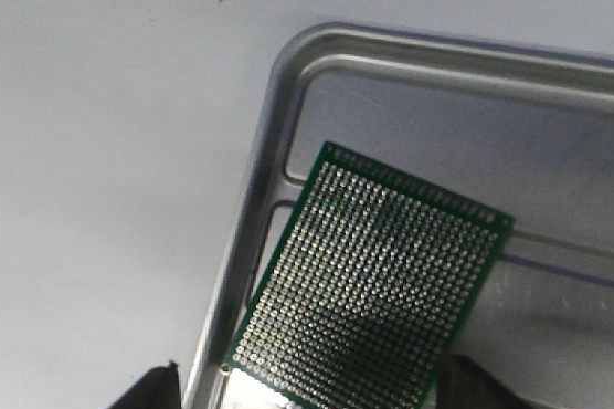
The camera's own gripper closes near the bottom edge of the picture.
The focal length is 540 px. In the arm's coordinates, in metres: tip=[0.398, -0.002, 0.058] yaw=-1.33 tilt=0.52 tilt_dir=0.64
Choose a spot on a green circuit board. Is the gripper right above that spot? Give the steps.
Green circuit board: at (379, 268)
Where the gripper would land: (345, 378)
Gap right in the image ≈ 0.011 m
Gap up in the image ≈ 0.032 m
Image right, in the arm's axes = (cos(yaw), sin(yaw)) = (cos(-1.33), sin(-1.33)) = (0.238, -0.971)
Image up, in the arm's axes = (-sin(yaw), cos(yaw)) = (0.971, 0.238)
Move = gap right × image right + gap up × image up = 0.011 × (0.238, -0.971) + 0.032 × (0.971, 0.238) = (0.034, -0.003) m
New position = tip + move = (0.398, -0.002) + (0.034, -0.003) = (0.432, -0.005) m
Length of the move = √(0.034² + (-0.003)²) = 0.034 m
Lined up (within 0.02 m)? 0.034 ≥ 0.02, so no
